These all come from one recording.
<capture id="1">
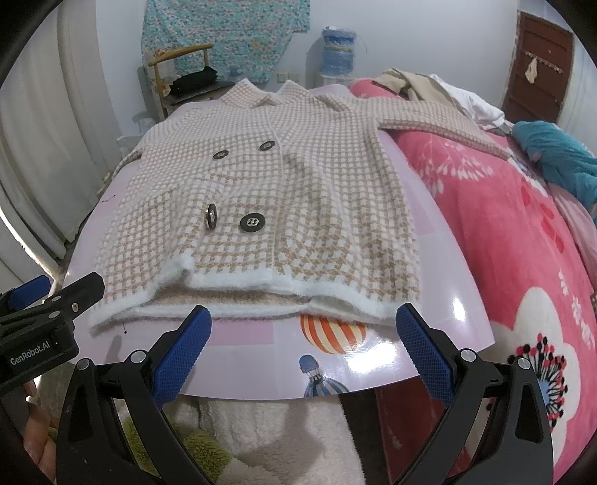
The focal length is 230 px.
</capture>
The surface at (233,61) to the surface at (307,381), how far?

The real-world distance between the surface at (233,61) and the surface at (307,381) is approximately 1866 mm.

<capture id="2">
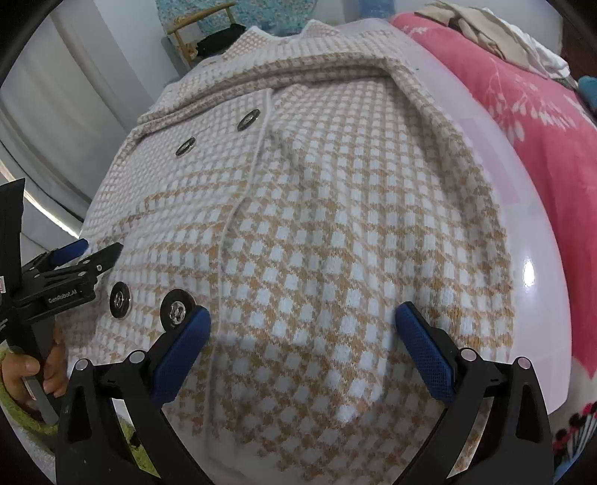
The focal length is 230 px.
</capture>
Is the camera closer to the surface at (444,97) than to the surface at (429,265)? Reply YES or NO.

NO

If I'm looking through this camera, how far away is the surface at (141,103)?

From the look of it, the surface at (141,103) is 1044 mm from the camera.

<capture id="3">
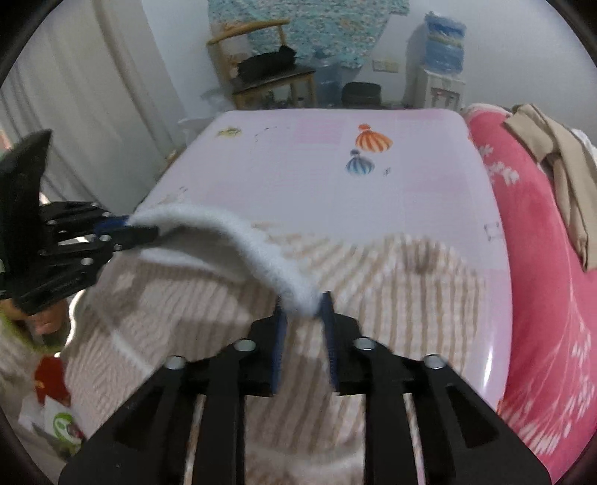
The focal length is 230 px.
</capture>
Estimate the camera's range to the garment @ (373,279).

The picture puts the garment @ (373,279) at a depth of 173 mm.

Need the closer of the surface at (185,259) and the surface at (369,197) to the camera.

Out of the surface at (185,259) and the surface at (369,197), closest to the camera is the surface at (185,259).

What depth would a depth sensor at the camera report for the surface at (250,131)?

In this image, the depth of the surface at (250,131) is roughly 401 mm.

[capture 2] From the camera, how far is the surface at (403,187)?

From where the picture was taken, the surface at (403,187) is about 128 mm away.

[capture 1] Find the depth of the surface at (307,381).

The estimated depth of the surface at (307,381) from the camera is 161 mm.

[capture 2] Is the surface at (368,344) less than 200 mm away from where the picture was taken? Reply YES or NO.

YES

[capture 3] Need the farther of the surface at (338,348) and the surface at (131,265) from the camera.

Of the surface at (338,348) and the surface at (131,265), the one farther from the camera is the surface at (131,265).

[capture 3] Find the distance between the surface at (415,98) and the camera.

The estimated depth of the surface at (415,98) from the camera is 1155 mm.

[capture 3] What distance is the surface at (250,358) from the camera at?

Relative to the camera, the surface at (250,358) sits at a depth of 73 mm.

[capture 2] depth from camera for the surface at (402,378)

The camera sees the surface at (402,378) at a depth of 90 mm.

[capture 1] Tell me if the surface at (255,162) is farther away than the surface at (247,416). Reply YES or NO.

YES

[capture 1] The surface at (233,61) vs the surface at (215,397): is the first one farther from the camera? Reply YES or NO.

YES

